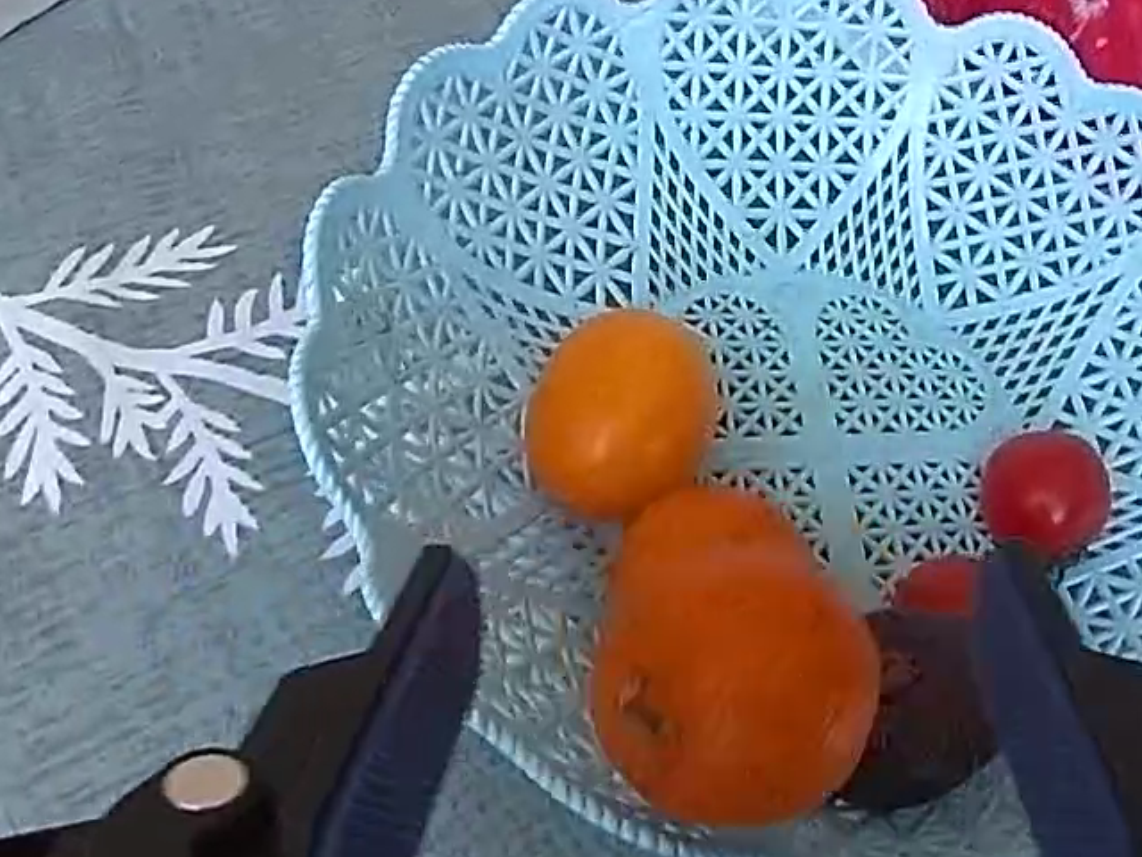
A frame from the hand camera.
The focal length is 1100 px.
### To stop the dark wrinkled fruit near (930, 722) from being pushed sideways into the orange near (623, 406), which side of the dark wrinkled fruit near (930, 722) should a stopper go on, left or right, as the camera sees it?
left

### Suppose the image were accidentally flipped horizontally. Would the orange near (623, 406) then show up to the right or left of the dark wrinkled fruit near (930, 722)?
right

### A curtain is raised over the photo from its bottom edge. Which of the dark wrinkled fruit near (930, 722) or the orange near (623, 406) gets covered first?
the dark wrinkled fruit

